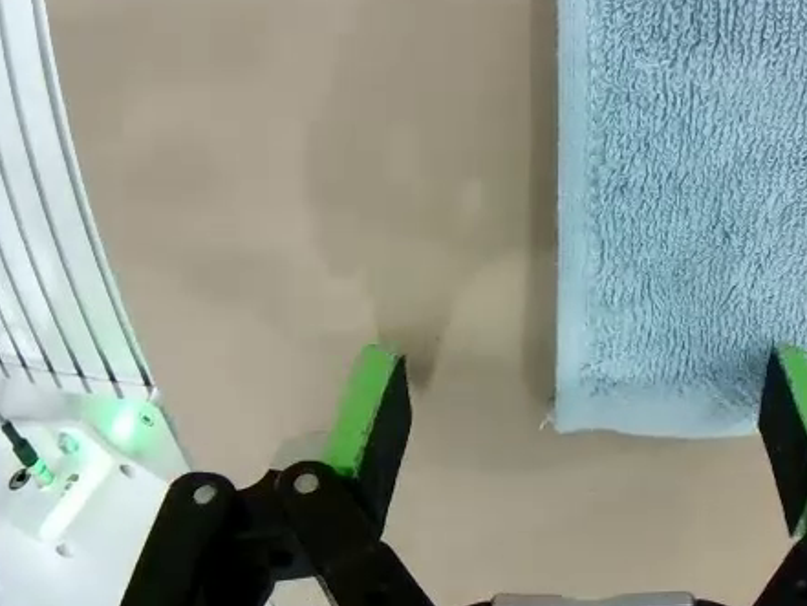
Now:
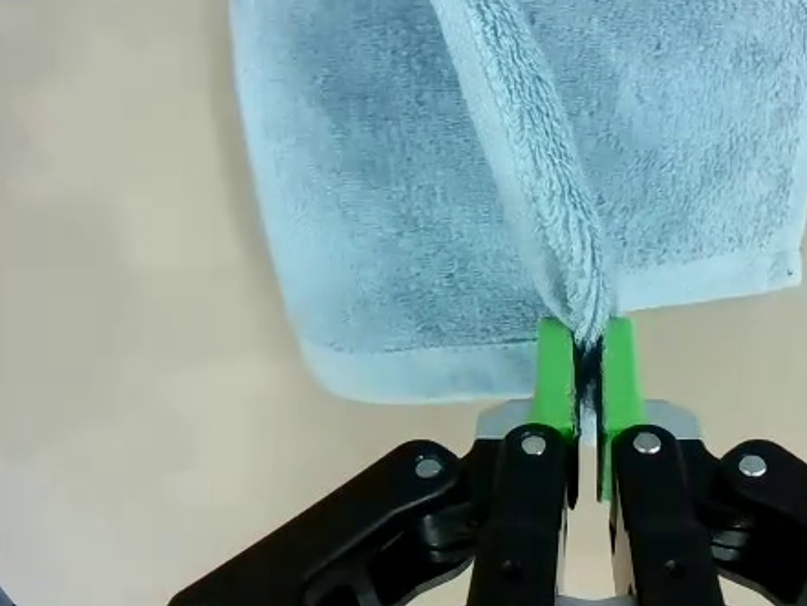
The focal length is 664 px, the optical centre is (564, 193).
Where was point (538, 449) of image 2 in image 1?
on the gripper
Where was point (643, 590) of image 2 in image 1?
on the gripper
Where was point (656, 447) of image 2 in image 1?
on the gripper
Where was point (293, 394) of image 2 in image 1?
out of view
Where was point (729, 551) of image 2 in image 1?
on the gripper
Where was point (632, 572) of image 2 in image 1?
on the gripper
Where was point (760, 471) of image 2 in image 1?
on the gripper
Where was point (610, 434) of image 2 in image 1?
on the gripper
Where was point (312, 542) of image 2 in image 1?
on the gripper
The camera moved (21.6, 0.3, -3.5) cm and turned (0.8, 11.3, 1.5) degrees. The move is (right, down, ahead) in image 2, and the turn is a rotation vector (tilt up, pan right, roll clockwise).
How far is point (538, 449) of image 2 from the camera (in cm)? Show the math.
Match in image 1: it moves with the camera, so can't triangulate
Depth by eye ≈ 10.4 cm
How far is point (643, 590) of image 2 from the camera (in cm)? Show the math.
Match in image 1: it moves with the camera, so can't triangulate
Depth by eye ≈ 7.5 cm
